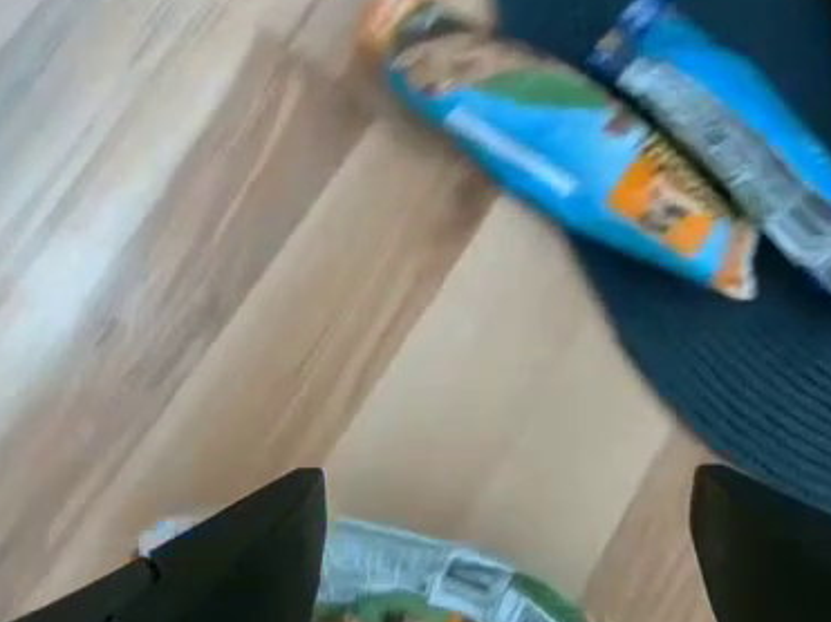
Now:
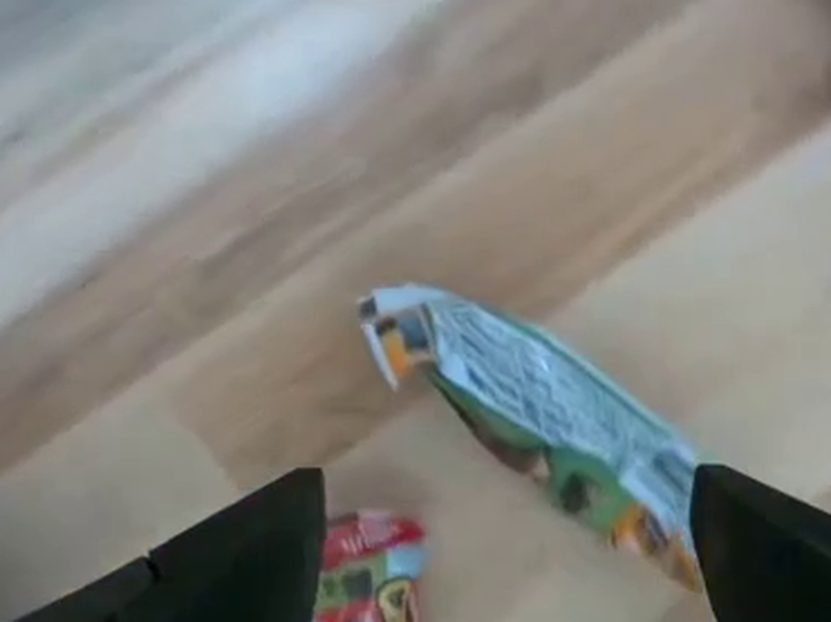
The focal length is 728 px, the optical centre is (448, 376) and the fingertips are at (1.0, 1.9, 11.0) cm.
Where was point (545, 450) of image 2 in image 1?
[351, 609]
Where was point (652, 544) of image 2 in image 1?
out of view
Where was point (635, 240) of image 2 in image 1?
[356, 396]
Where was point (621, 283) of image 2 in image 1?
[359, 434]
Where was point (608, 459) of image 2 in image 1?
[410, 588]
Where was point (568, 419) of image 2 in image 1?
[359, 571]
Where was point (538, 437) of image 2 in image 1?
[336, 603]
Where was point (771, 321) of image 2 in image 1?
[500, 409]
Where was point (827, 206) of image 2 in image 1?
[501, 301]
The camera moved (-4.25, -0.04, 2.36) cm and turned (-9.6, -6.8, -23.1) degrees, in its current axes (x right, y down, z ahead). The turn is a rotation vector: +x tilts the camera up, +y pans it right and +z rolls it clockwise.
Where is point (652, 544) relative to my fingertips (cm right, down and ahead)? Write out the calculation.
Same point in image 1: out of view, so can't triangulate
Depth ≈ 18.1 cm
Right of the camera = (x − centre x) × depth ÷ focal length = (652 − 448) × 18.1 ÷ 728 = 5.1 cm
Down from the camera = (y − centre y) × depth ÷ focal length = (544 − 376) × 18.1 ÷ 728 = 4.2 cm
From the fingertips = (right, down, depth) − fingertips = (5.1, 4.2, 18.1) − (1.0, 1.9, 11.0) = (4.1, 2.3, 7.1) cm
Between the fingers? no
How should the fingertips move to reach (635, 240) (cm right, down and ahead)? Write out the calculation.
Same point in image 1: (356, 396)
Lens distortion: small
Without the rotation = (356, 396) rotated by (9.6, 6.8, 23.1) degrees = (464, 256)
Shift in x = 464 − 635 = -171 px
Pixels from centre = 464 − 448 = 16 px
Depth = (focal length × move right − pixels from centre × move ahead) ÷ shift = (728 × (-4.25) − 16 × 2.36) ÷ (-171) = (-3094 − 37.76) ÷ (-171) = -3131.76 ÷ (-171) = 18.3 cm
Right of the camera = (x − centre x) × depth ÷ focal length = (635 − 448) × 18.3 ÷ 728 = 4.7 cm
Down from the camera = (y − centre y) × depth ÷ focal length = (240 − 376) × 18.3 ÷ 728 = -3.4 cm
From the fingertips = (right, down, depth) − fingertips = (4.7, -3.4, 18.3) − (1.0, 1.9, 11.0) = (3.7, -5.3, 7.3) cm
Between the fingers? no
